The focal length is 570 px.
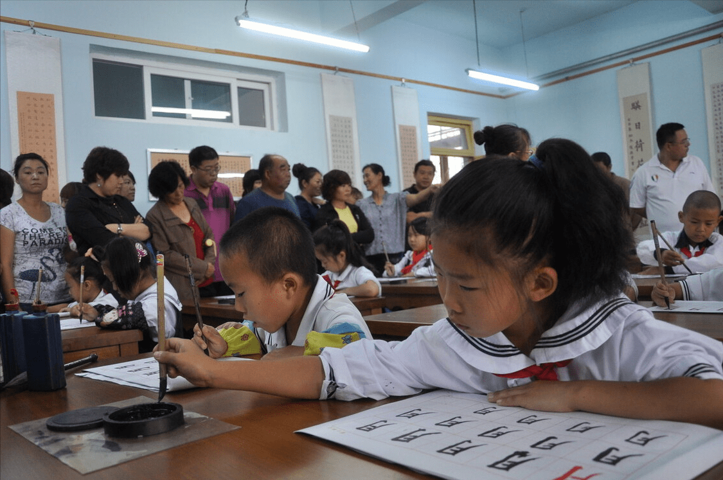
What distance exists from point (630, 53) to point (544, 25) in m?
1.21

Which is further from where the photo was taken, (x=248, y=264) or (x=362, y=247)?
(x=362, y=247)

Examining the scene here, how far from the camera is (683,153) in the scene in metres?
4.22

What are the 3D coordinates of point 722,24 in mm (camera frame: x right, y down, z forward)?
(3952, -2360, 6266)

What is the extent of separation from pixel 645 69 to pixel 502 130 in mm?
5493

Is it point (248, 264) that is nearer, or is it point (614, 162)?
point (248, 264)

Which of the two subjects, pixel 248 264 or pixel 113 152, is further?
pixel 113 152

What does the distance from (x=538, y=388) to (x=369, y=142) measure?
6072 millimetres

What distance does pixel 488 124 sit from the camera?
8375 mm

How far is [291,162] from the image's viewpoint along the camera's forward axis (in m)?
5.92

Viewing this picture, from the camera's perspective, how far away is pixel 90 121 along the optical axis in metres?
4.61

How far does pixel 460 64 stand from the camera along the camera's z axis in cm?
790

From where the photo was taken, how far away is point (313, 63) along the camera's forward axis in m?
6.18

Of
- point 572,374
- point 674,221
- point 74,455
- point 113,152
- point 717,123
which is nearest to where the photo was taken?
point 74,455

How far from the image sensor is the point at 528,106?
8.40 meters

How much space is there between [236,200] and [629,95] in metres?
5.04

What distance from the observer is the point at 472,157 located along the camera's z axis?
26.9ft

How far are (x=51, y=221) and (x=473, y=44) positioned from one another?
653 centimetres

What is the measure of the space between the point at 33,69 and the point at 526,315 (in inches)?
184

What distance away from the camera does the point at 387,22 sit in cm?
698

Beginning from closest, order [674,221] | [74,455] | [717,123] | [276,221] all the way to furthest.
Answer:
[74,455], [276,221], [674,221], [717,123]

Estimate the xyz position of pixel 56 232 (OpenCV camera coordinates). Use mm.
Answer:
(-1692, -39, 3168)

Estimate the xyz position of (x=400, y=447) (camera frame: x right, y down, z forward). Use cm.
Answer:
(4, 22, 62)
